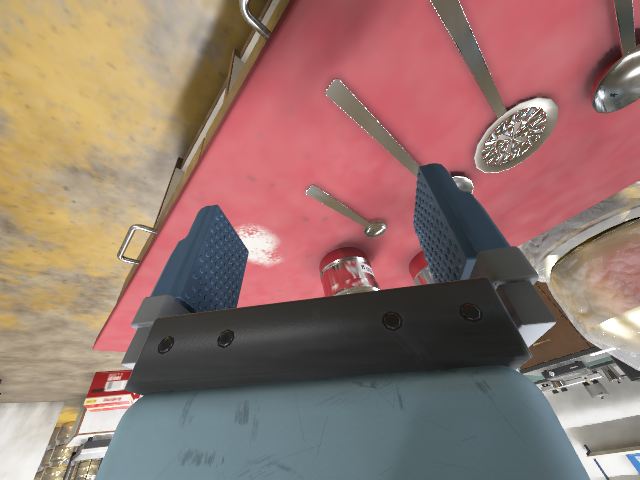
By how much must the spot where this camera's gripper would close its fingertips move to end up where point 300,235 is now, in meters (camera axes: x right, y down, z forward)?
(-0.031, 0.006, 0.263)

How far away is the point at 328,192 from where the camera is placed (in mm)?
339

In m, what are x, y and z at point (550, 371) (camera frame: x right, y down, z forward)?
(1.845, 1.052, 2.015)

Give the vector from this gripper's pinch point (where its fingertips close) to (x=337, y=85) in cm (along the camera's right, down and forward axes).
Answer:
(1.6, -13.4, 10.9)

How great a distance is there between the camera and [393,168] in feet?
1.08

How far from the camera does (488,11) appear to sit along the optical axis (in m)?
0.22

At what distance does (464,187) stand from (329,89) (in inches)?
9.81

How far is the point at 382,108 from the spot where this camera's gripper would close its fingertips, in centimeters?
19.7

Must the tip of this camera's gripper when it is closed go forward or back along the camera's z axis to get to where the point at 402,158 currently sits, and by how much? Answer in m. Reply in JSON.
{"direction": "forward", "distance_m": 0.180}

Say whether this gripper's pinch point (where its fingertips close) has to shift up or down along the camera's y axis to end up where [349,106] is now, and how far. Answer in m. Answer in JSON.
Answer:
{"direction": "up", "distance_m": 0.123}

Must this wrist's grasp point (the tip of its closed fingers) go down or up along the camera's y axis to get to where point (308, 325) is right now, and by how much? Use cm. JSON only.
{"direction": "down", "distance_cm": 3.5}

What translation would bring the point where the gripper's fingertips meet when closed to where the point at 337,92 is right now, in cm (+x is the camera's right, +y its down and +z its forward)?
(1.7, -13.0, 11.4)

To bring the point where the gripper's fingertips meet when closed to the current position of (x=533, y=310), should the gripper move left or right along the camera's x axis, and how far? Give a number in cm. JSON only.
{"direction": "right", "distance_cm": 5.2}

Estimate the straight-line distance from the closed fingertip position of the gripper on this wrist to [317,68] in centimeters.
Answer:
17.4

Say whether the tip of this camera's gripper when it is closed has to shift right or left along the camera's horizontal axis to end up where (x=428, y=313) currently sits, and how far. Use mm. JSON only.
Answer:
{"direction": "right", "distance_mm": 25}

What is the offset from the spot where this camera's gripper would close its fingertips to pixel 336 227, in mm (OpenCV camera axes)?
(26, -7, 264)

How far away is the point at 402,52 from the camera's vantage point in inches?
9.11

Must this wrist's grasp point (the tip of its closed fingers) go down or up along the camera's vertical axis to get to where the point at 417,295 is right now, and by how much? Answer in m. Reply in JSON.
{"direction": "down", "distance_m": 0.027}
